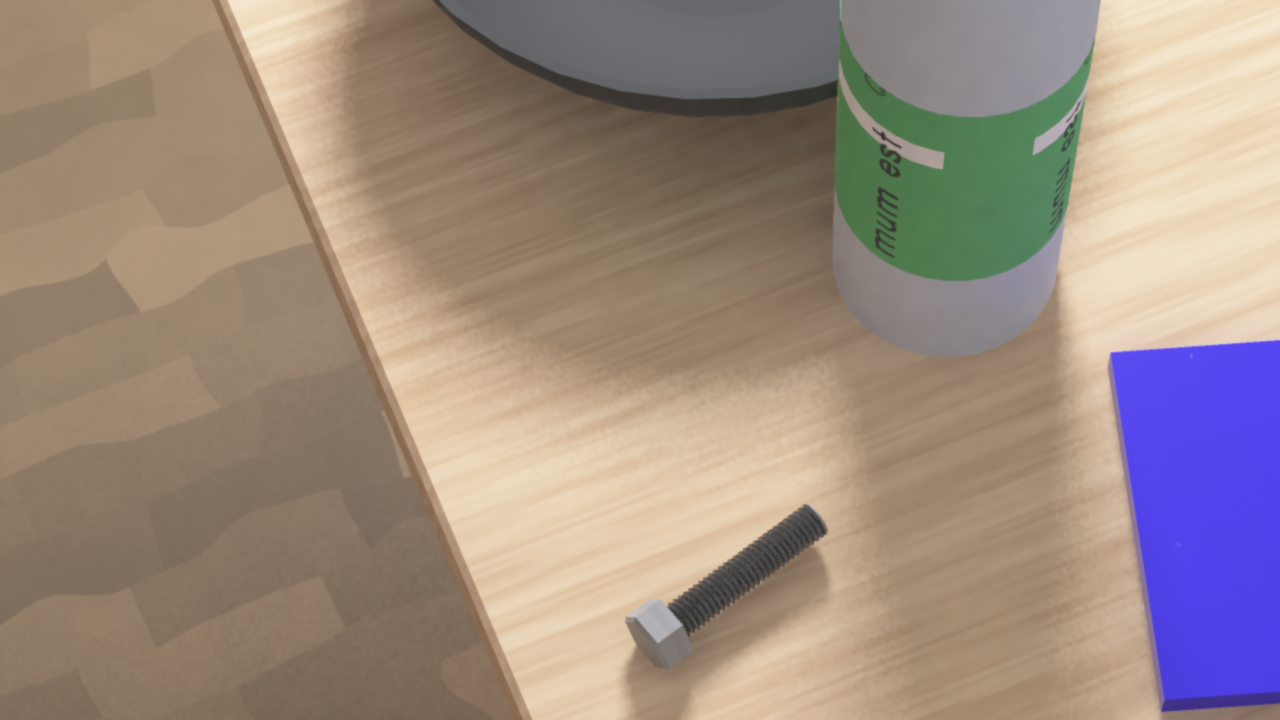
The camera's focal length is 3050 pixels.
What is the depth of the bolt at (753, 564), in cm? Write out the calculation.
Real size ~ 5.7 cm
Endpoints: (639, 648), (820, 515)
Apparent size = sqrt((820 - 639)**2 + (648 - 515)**2) = 225 px
Distance from the camera = focal length * real size / apparent size = 3050 * 5.7 / 225 = 77.3 cm
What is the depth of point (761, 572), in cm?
76.2
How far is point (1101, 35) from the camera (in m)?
0.847
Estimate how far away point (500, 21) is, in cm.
83.2
